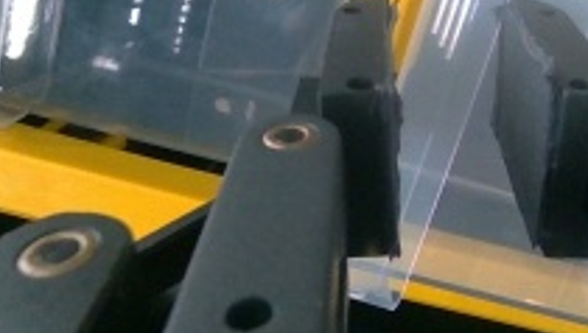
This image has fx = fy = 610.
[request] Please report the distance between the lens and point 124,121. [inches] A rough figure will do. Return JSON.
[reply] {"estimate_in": 6}
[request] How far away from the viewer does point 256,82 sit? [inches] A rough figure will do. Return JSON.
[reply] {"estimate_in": 6}
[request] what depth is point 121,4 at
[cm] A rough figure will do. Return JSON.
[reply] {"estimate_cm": 15}
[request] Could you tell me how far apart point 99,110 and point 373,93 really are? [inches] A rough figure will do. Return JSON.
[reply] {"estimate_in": 4}
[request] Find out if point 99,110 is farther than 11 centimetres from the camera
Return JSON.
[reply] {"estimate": true}
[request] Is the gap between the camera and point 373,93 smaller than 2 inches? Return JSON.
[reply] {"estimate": false}
